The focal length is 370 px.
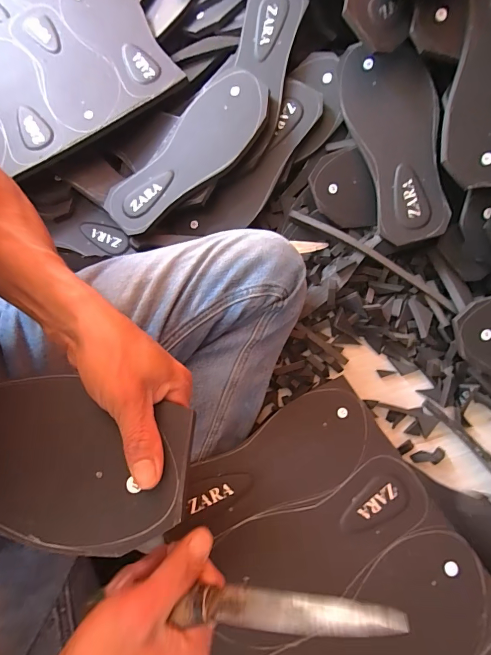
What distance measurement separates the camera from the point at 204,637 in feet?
0.73

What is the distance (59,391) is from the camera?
255 mm

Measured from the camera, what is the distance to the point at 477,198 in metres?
0.44

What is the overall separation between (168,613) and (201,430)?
0.18 meters

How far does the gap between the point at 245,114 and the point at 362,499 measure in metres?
0.46

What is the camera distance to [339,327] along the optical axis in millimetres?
474

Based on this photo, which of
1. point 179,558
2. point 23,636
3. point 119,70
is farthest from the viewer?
point 119,70

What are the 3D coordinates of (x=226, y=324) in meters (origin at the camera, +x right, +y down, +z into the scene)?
(-0.019, -0.003, 0.372)

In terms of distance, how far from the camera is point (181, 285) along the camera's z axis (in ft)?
1.21

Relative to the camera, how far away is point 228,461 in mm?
394

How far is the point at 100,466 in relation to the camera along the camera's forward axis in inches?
9.28

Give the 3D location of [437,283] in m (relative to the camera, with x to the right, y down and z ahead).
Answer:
(0.251, -0.058, 0.478)

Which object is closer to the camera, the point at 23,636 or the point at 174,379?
the point at 174,379

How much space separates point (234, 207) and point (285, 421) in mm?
286

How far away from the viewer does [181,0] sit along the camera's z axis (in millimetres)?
510

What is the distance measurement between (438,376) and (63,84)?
636 millimetres

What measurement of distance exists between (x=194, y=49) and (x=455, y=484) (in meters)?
0.66

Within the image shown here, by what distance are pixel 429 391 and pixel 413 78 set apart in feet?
1.25

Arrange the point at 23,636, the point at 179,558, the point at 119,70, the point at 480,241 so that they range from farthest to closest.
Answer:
1. the point at 119,70
2. the point at 480,241
3. the point at 23,636
4. the point at 179,558

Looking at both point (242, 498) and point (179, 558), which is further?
point (242, 498)

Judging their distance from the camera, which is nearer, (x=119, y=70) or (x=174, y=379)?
(x=174, y=379)

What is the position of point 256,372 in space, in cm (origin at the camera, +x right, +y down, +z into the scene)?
(1.2, 5.0, 40.0)

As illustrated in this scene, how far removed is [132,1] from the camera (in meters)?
0.52
